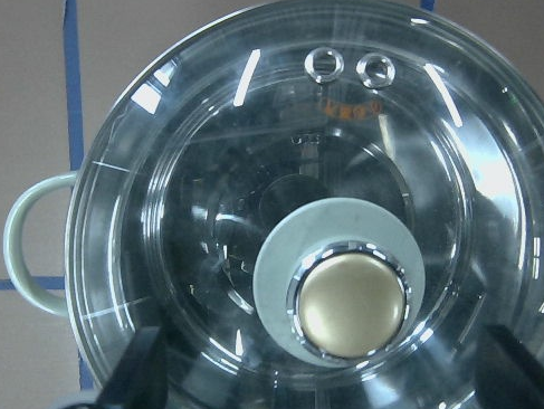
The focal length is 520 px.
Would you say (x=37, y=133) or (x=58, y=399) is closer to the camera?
(x=37, y=133)

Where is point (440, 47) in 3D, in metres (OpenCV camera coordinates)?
(0.073, -0.068, 0.226)

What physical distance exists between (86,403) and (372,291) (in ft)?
0.345

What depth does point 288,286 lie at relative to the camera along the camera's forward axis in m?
0.192

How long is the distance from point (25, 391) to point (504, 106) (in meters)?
0.376

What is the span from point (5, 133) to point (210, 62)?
20.3 centimetres

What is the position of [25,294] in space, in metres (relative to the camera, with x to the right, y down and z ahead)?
(-0.118, 0.043, 0.252)

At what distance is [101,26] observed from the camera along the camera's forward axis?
13.95 inches

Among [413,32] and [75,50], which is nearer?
[413,32]

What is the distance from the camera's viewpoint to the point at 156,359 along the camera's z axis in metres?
0.135

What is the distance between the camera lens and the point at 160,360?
0.451 feet

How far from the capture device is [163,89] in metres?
0.235

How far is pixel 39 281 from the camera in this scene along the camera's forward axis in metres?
0.379

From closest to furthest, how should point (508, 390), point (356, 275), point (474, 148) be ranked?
point (508, 390)
point (356, 275)
point (474, 148)

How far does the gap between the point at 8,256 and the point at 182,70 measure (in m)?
0.121

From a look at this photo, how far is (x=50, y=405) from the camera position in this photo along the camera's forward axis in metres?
0.392

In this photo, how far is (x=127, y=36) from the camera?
0.356 meters

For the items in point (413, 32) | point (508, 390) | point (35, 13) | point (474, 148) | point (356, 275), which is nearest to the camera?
point (508, 390)

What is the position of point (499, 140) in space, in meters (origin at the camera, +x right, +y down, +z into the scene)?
(0.106, -0.030, 0.242)

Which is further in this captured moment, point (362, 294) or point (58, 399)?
point (58, 399)

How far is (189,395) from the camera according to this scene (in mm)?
268

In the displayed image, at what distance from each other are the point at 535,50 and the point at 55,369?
16.31 inches

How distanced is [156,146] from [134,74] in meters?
0.132
